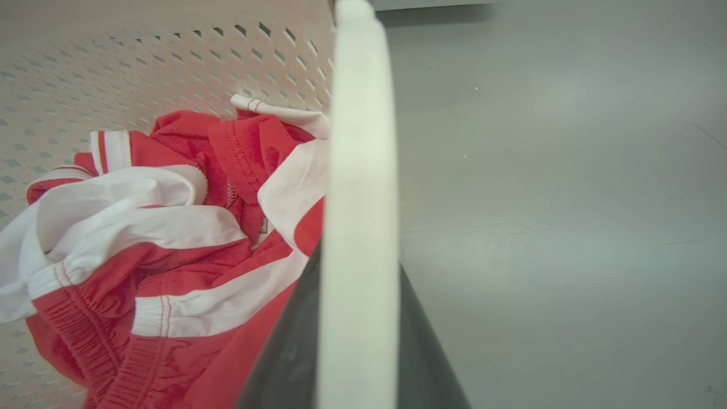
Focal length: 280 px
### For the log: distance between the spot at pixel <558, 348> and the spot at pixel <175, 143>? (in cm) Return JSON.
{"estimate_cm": 28.4}

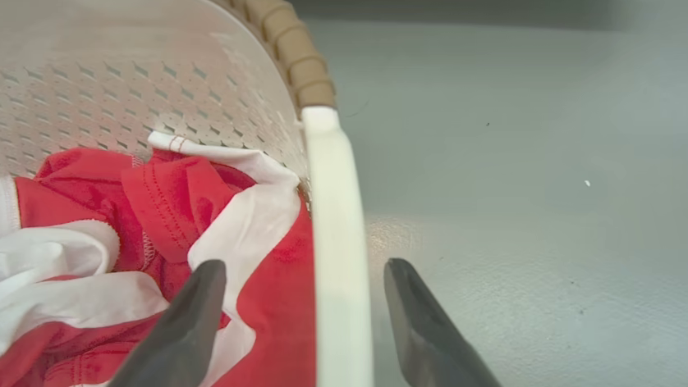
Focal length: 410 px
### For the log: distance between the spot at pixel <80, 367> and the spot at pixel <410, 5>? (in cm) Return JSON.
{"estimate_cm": 24.8}

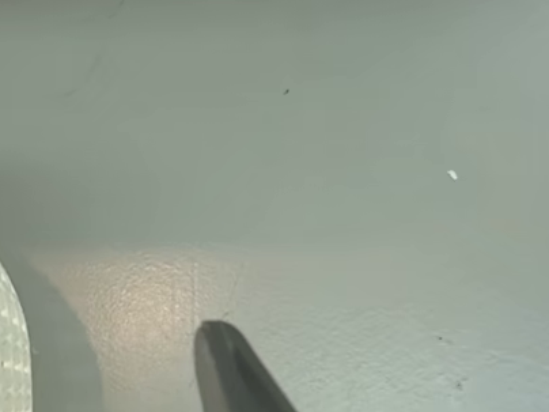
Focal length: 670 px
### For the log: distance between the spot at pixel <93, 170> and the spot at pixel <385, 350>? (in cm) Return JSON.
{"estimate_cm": 10.7}

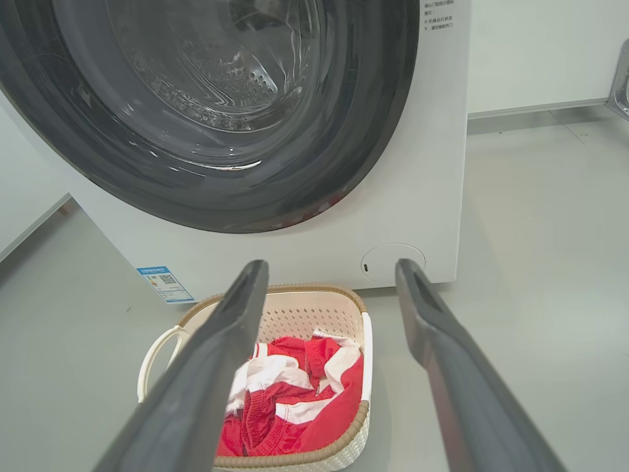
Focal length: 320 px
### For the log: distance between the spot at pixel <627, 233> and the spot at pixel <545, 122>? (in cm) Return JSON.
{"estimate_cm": 57.9}

